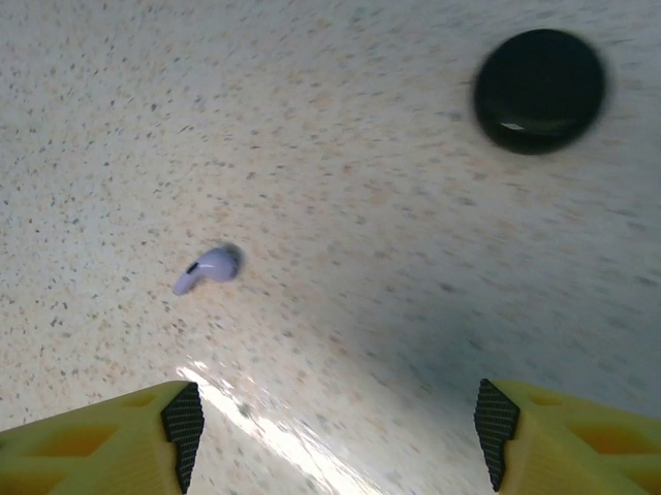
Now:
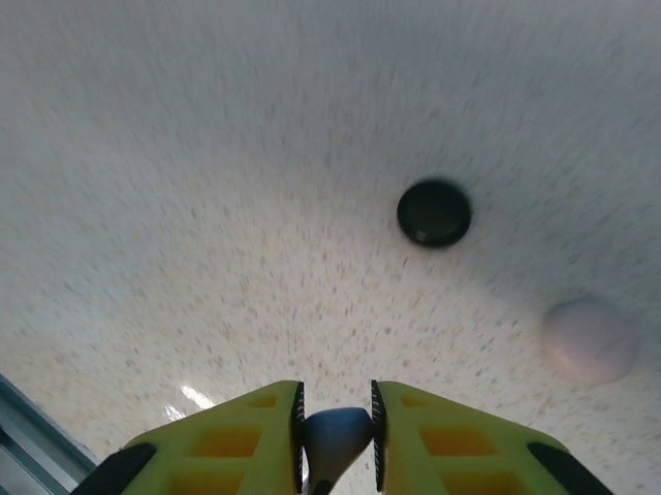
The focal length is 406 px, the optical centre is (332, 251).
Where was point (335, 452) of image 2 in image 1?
moved
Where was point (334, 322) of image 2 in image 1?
[357, 272]
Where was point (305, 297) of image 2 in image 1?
[313, 232]
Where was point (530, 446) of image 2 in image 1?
on the gripper
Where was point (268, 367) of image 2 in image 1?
[250, 339]
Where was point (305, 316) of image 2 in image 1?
[311, 261]
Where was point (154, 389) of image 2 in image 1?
[86, 363]
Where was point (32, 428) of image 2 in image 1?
out of view
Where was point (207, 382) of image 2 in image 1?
[159, 356]
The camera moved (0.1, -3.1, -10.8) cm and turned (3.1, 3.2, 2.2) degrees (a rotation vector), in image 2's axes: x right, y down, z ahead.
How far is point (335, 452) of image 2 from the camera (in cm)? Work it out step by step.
Same point in image 1: it moved, so can't triangulate
Depth by eye ≈ 8.7 cm
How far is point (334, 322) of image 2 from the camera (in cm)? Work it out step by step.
Same point in image 1: (357, 272)
Lens distortion: small
Corrected for the turn = (357, 272) rotated by (-3.1, -3.2, -2.2) degrees = (336, 294)
Shift in y = 294 − 322 = -28 px
Pixels from centre = 294 − 251 = 43 px
Depth = (focal length × move down − pixels from centre × move ahead) ÷ shift = (406 × (-3.1) − 43 × (-10.8)) ÷ (-28) = (-1258.6 − (-464.4)) ÷ (-28) = -794.2 ÷ (-28) = 28.4 cm
